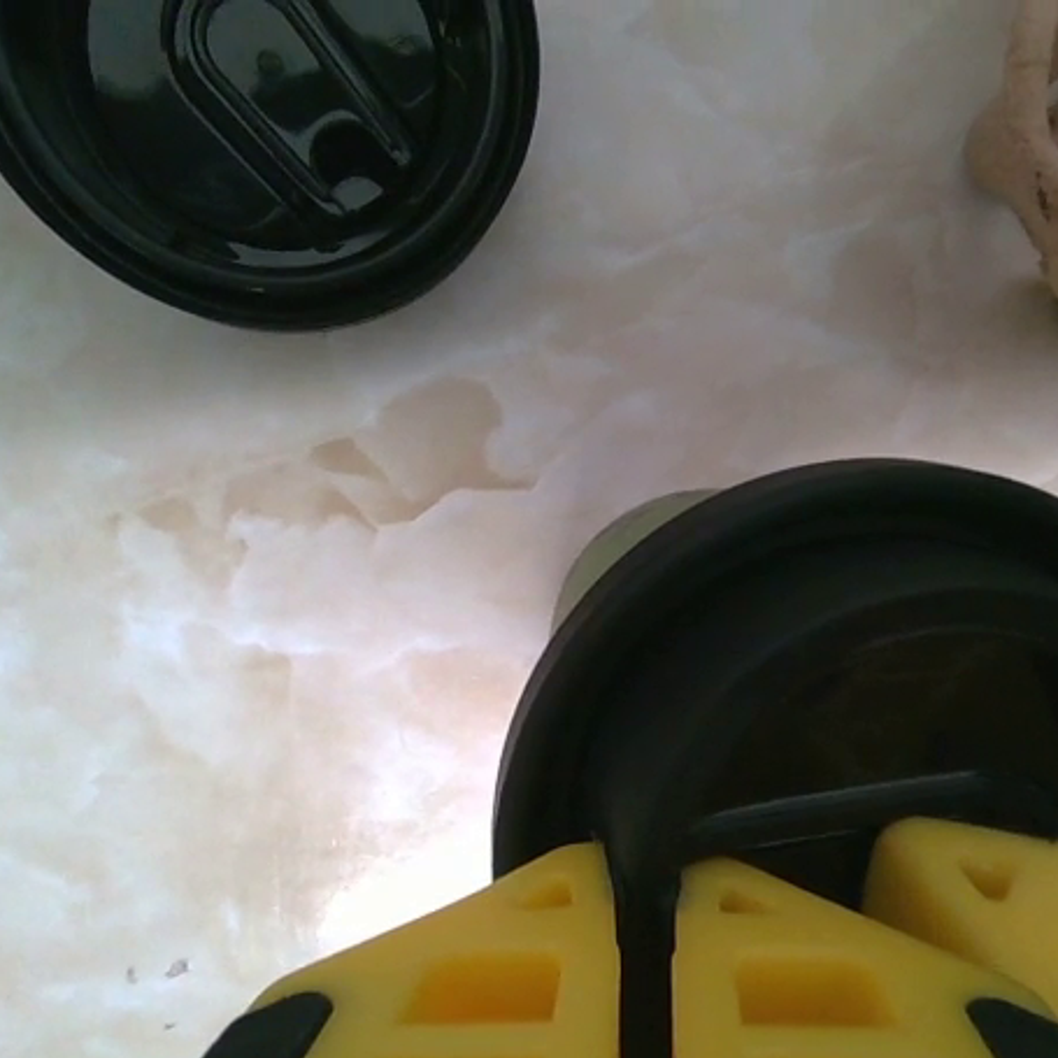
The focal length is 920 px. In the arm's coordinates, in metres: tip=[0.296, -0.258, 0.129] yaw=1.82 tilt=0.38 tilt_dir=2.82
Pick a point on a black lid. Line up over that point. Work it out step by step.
Black lid: pixel (277, 163)
Spot straight below the gripper: (542, 649)
Offset right in the image: about -0.049 m
Offset up in the image: about 0.096 m
Image right, in the arm's axes = (cos(yaw), sin(yaw)) = (cos(1.82), sin(1.82)) = (-0.247, 0.969)
Image up, in the arm's axes = (-sin(yaw), cos(yaw)) = (-0.969, -0.247)
Move = offset right * image right + offset up * image up = -0.049 * (-0.247, 0.969) + 0.096 * (-0.969, -0.247) = (-0.081, -0.071) m
New position = tip + move = (0.296, -0.258) + (-0.081, -0.071) = (0.215, -0.329) m
Distance to move = sqrt((-0.081)^2 + (-0.071)^2) = 0.108 m
Lined up to begin with (within 0.02 m)? 0.108 >= 0.02, so no
